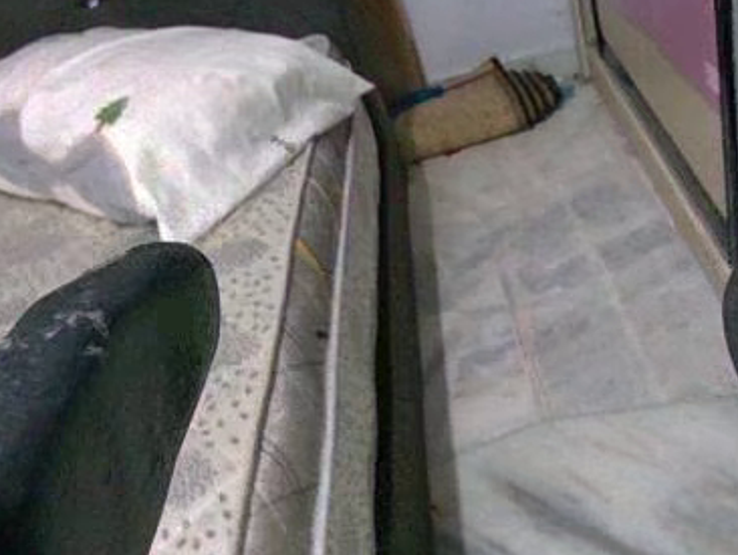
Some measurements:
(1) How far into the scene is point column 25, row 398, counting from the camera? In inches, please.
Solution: Approx. 2.6 inches
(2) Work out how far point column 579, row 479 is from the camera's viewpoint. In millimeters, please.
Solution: Approx. 973 millimeters
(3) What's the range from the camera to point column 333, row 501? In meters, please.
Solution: Approx. 0.654 meters
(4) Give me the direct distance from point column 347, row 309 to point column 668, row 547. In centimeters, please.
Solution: Approx. 43.0 centimeters
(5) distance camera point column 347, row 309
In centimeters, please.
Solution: Approx. 86.5 centimeters
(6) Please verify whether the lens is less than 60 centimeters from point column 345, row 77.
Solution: No
